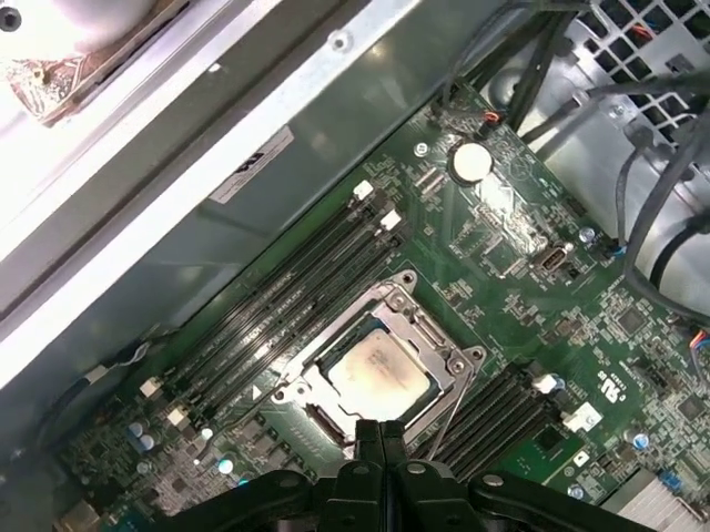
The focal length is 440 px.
Tell me how far it is between the cpu @ (377, 371) and the green motherboard @ (499, 267). Roughly is fine. Spell it out.

nine centimetres

what is distance of the green motherboard @ (499, 267) to the camera
Roughly is fine. Spell it out.

twenty-four centimetres

What depth does the camera see the cpu @ (377, 371) at? Roughly is fine. Spell it out.

twenty-three centimetres

